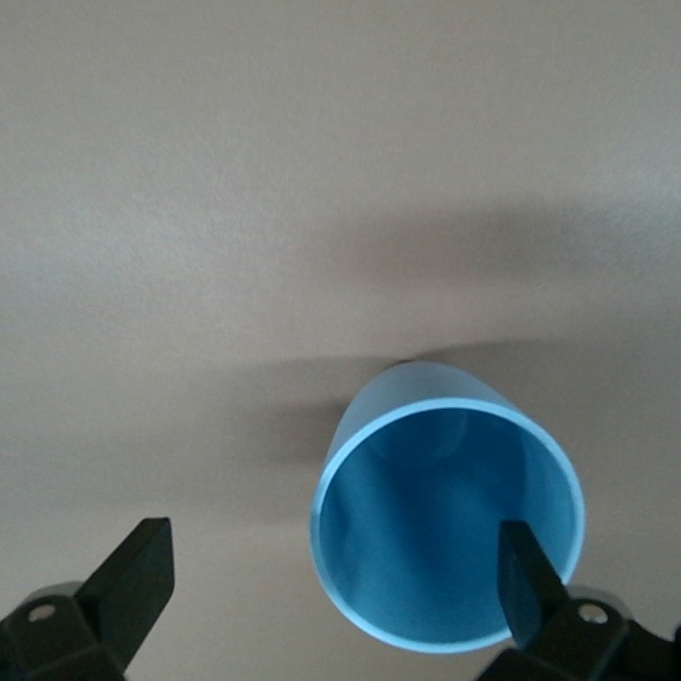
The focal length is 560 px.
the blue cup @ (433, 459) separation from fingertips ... 10.4 centimeters.
